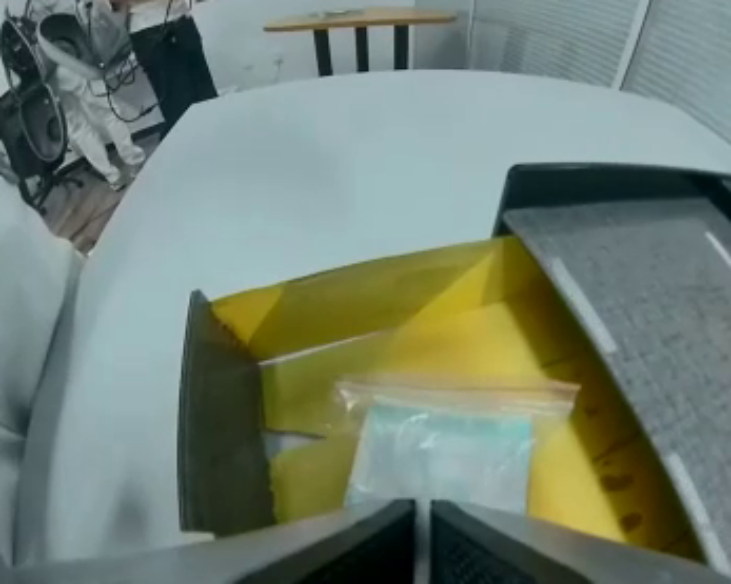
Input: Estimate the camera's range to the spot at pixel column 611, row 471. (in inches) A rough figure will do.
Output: approximately 4in
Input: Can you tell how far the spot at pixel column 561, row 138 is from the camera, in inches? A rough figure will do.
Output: approximately 12in
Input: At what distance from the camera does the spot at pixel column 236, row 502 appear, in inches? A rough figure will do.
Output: approximately 3in
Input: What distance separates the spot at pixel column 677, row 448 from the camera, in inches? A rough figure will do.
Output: approximately 2in
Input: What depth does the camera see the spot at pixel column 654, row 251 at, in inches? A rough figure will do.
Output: approximately 4in
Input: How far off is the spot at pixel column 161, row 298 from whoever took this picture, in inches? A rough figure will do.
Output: approximately 8in
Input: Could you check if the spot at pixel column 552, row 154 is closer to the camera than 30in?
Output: yes
